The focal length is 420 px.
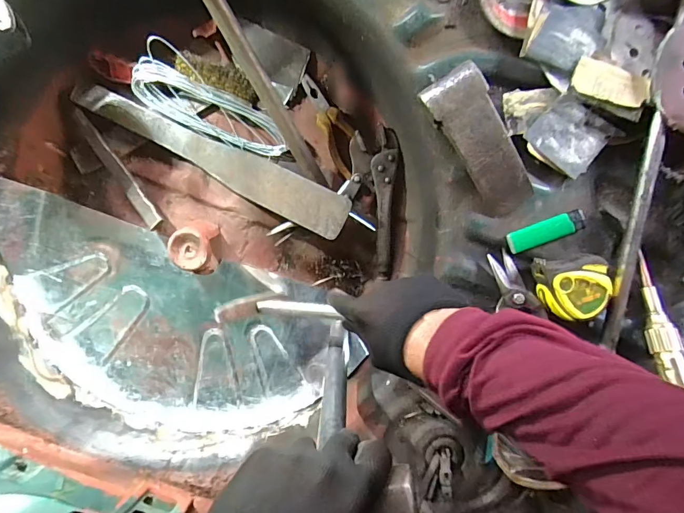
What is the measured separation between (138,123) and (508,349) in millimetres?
548

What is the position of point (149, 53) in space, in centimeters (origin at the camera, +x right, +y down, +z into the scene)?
(-25.2, -26.5, 54.5)

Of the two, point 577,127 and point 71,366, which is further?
point 71,366

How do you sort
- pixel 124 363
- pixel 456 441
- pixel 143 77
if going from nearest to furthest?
pixel 456 441 < pixel 143 77 < pixel 124 363

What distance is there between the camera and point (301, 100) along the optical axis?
1.914ft

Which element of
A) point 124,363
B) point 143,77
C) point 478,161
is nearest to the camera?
point 478,161

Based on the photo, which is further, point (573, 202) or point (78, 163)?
point (78, 163)

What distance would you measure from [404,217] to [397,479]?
0.367 m

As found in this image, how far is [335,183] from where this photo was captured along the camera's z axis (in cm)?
59.3

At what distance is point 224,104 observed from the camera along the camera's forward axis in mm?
567

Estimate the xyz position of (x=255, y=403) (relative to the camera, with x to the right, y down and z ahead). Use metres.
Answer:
(-0.129, 0.219, 0.623)

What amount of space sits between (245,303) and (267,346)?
0.383 feet

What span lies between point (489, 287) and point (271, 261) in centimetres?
30.4

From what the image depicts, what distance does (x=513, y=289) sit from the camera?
1.490ft

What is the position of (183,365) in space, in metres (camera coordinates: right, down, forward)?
(-0.238, 0.164, 0.625)

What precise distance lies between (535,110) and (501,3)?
11.4 cm

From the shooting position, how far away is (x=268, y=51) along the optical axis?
22.48 inches

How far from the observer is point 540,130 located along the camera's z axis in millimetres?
440

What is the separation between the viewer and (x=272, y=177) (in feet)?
1.851

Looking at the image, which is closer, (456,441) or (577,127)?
(577,127)

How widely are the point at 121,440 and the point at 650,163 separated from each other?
2.316 feet

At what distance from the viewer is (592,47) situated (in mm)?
419

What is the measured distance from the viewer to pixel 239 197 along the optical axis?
578 mm
